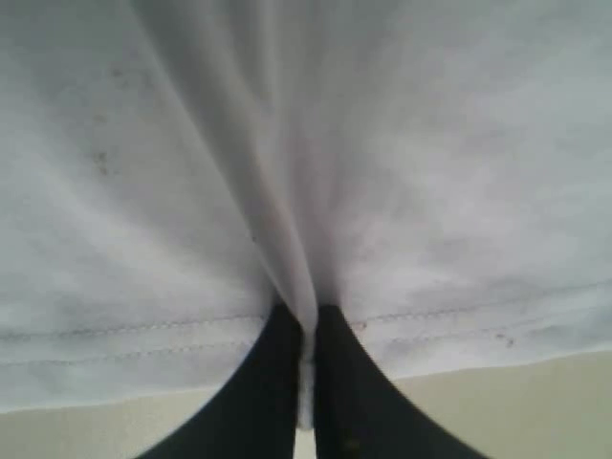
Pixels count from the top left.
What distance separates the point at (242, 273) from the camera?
0.118 metres

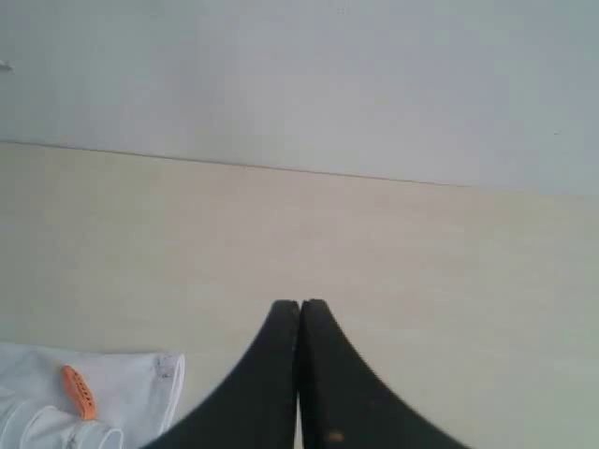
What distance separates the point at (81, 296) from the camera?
0.455 metres

